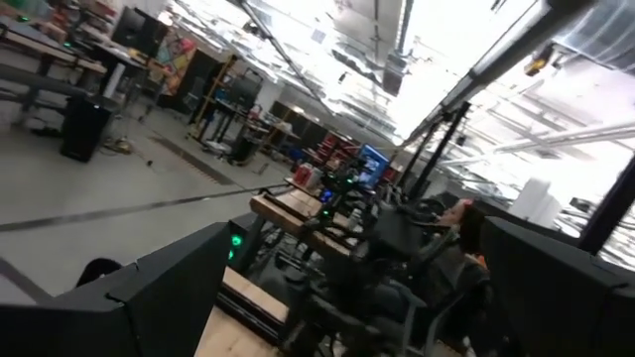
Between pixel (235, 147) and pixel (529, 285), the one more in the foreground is pixel (529, 285).
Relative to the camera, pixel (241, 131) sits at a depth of 5.65 m.
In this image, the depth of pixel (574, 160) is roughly 4.09 m.
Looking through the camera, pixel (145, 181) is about 3.44 m away.
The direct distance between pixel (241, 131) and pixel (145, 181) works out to 2.44 m.
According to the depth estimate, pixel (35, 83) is 2.94 m from the camera.
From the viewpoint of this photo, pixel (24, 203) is 2.13 m away.
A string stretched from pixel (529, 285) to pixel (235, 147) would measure 5.81 m.
